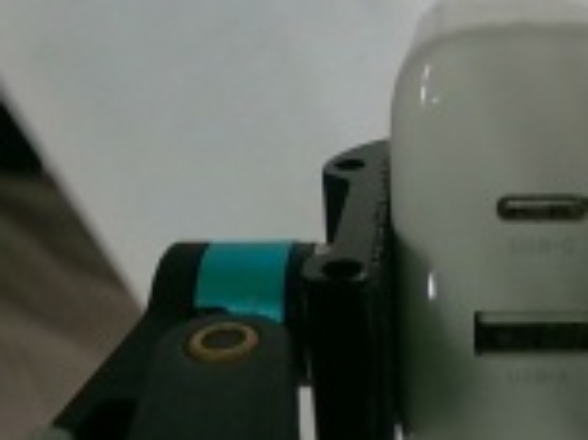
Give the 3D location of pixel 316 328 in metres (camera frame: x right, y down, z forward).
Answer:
(0.003, 0.011, 0.082)

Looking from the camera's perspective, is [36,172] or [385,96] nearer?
[385,96]

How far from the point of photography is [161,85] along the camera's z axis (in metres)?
0.258

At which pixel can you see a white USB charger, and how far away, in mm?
[540, 275], 90 mm

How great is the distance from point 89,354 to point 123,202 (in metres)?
0.190

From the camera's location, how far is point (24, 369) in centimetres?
43.9

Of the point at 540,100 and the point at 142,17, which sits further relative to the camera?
the point at 142,17

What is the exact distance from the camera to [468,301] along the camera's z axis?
0.093 meters

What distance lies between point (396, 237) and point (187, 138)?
17.4cm

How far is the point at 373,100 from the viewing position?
24.7cm

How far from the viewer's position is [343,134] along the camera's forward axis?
0.251 m

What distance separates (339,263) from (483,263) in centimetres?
1.8

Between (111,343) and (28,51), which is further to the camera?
(111,343)

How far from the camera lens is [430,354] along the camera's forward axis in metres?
0.095

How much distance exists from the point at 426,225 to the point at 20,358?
1.256 feet

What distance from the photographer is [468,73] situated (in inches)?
3.38

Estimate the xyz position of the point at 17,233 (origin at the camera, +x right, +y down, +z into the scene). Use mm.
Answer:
(-140, 7, 457)

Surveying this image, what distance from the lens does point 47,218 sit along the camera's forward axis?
1.511 ft
